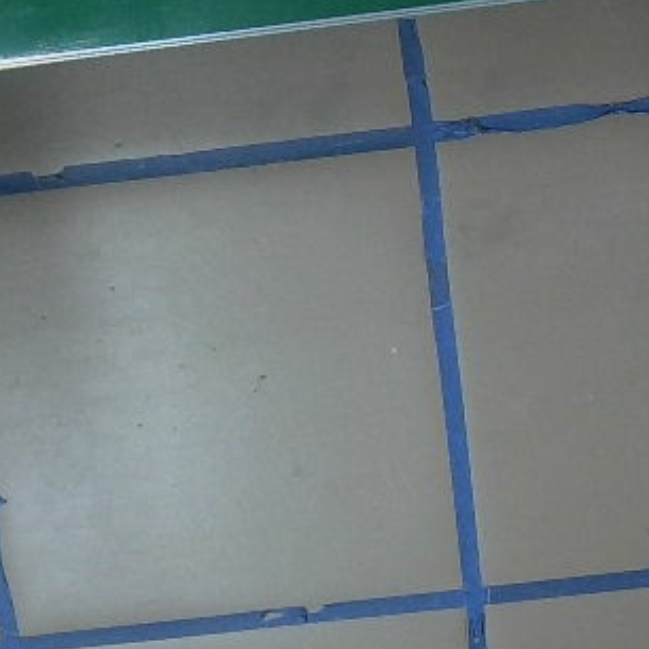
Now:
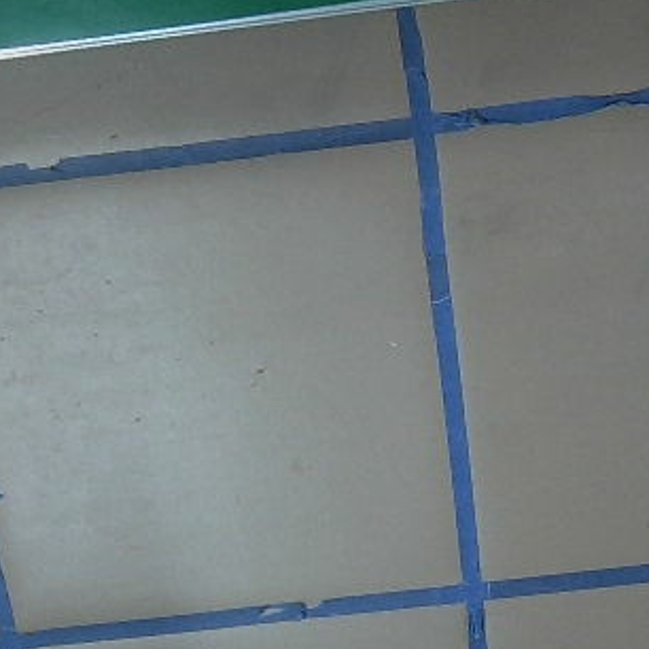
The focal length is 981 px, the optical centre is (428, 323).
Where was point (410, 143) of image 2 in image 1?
[411, 151]
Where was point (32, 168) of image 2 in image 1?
[36, 176]
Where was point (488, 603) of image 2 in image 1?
[489, 607]
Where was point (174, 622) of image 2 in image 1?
[177, 626]
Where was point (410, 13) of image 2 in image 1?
[410, 23]
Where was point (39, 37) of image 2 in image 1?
[43, 47]
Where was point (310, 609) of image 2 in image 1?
[312, 614]
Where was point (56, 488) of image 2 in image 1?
[59, 493]
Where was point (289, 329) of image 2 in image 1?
[291, 336]
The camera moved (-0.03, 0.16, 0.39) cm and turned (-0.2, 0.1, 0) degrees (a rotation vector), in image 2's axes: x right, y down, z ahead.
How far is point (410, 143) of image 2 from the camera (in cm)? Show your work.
In image 1: (411, 151)
Lens distortion: small
Corrected for the turn = (411, 151) rotated by (0.2, -0.1, 0) degrees = (409, 147)
Parallax in y = 147 − 143 = 4 px, too small to triangulate
Depth ≈ 46.9 cm
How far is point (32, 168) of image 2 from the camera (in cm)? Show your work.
In image 1: (36, 176)
Lens distortion: small
Corrected for the turn = (36, 176) rotated by (0.2, -0.1, 0) degrees = (34, 172)
Parallax in y = 172 − 168 = 4 px, too small to triangulate
Depth ≈ 47.1 cm
